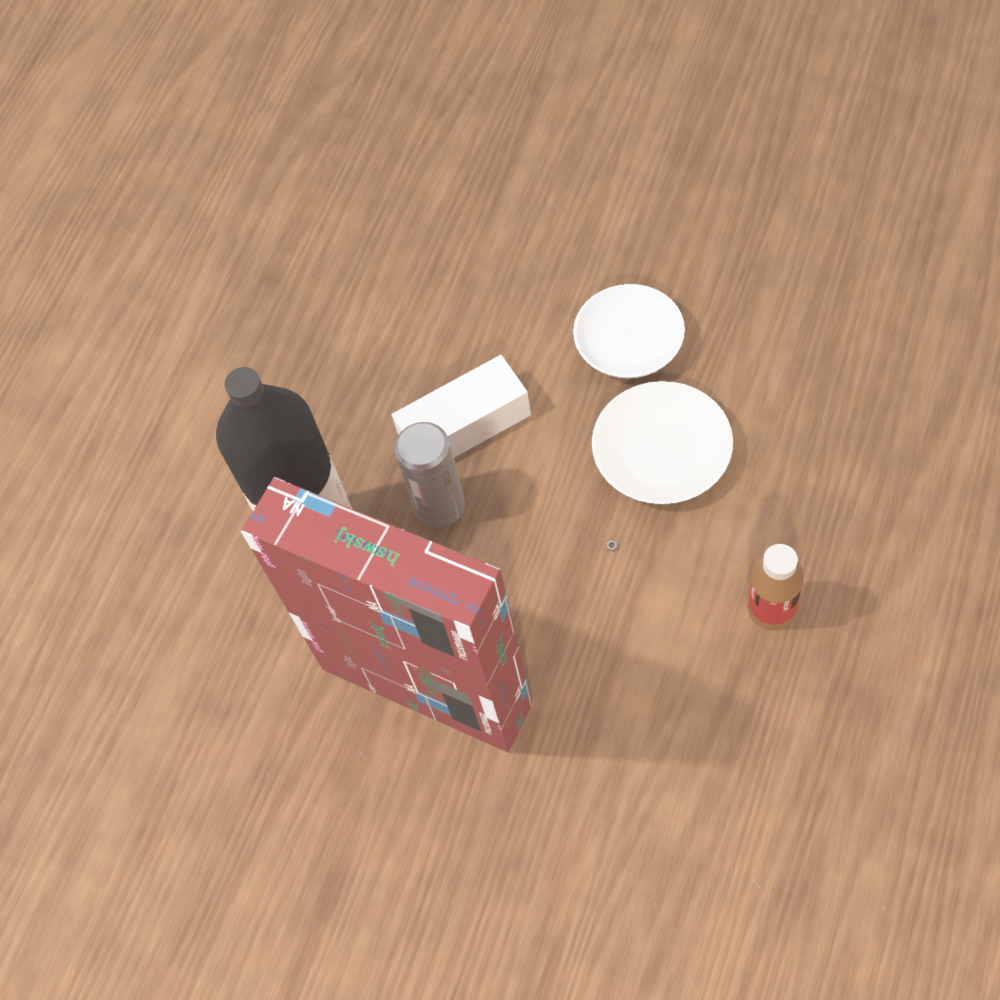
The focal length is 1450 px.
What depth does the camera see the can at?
Roughly 4.5 feet.

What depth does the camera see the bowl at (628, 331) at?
Roughly 5.1 feet.

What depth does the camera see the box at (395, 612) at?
Roughly 3.8 feet.

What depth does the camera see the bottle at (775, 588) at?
Roughly 4.3 feet.

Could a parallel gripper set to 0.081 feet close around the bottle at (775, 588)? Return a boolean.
False

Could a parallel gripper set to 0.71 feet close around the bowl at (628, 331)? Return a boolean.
True

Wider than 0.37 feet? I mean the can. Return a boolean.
False

